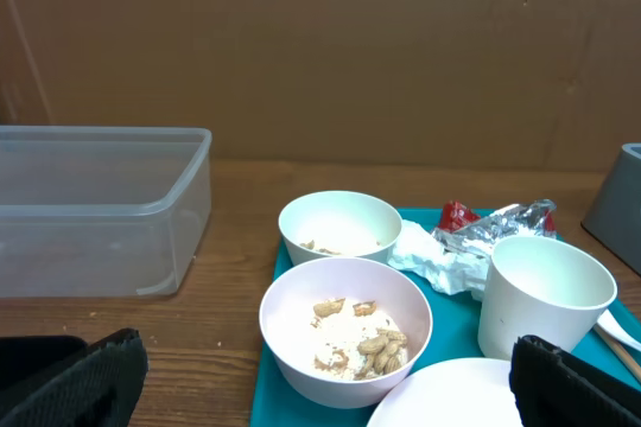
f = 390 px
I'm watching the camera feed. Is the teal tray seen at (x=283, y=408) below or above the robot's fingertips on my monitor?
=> Below
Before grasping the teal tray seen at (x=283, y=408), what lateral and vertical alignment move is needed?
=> 0.030 meters to the left, 0.154 meters down
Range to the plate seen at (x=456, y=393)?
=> 0.254 meters
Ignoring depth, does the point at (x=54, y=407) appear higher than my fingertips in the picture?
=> Nope
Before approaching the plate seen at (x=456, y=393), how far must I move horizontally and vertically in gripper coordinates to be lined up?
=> 0.084 meters to the right, 0.146 meters down
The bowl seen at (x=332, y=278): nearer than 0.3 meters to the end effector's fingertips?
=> Yep
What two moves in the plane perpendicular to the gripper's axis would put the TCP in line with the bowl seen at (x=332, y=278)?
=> 0.003 meters to the right, 0.116 meters down
